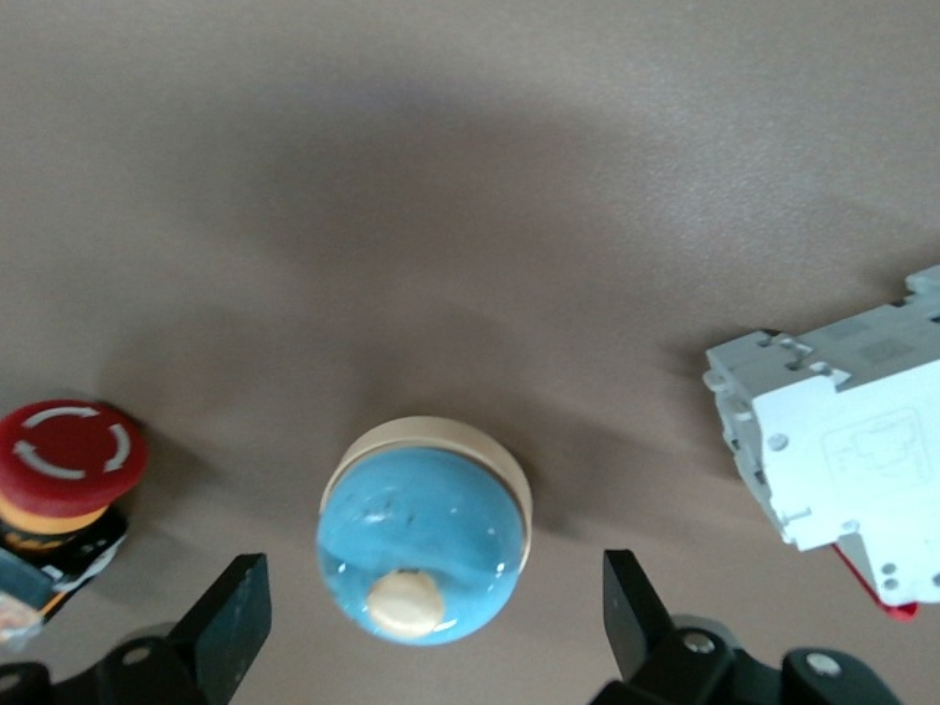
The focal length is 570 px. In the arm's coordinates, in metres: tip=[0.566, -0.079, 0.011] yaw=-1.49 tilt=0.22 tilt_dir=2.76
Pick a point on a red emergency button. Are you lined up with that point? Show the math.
Red emergency button: pixel (74, 456)
Going straight down, the gripper lands at: (435, 561)
Gap right in the image ≈ -0.100 m
Gap up in the image ≈ 0.032 m
Image right, in the arm's axes = (cos(yaw), sin(yaw)) = (cos(-1.49), sin(-1.49)) = (0.081, -0.997)
Image up, in the arm's axes = (-sin(yaw), cos(yaw)) = (0.997, 0.081)
Move = gap right * image right + gap up * image up = -0.100 * (0.081, -0.997) + 0.032 * (0.997, 0.081) = (0.024, 0.102) m
Goal = tip + move = (0.566, -0.079) + (0.024, 0.102) = (0.590, 0.023) m
Distance to move = sqrt(0.024^2 + 0.102^2) = 0.105 m
Lined up (within 0.02 m)? 0.105 >= 0.02, so no
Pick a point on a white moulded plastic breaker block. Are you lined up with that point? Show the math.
White moulded plastic breaker block: pixel (830, 410)
Going straight down, the gripper lands at: (435, 561)
Gap right in the image ≈ 0.090 m
Gap up in the image ≈ 0.058 m
Image right, in the arm's axes = (cos(yaw), sin(yaw)) = (cos(-1.49), sin(-1.49)) = (0.081, -0.997)
Image up, in the arm's axes = (-sin(yaw), cos(yaw)) = (0.997, 0.081)
Move = gap right * image right + gap up * image up = 0.090 * (0.081, -0.997) + 0.058 * (0.997, 0.081) = (0.065, -0.085) m
Goal = tip + move = (0.566, -0.079) + (0.065, -0.085) = (0.631, -0.164) m
Distance to move = sqrt(0.065^2 + (-0.085)^2) = 0.107 m
Lined up (within 0.02 m)? 0.107 >= 0.02, so no
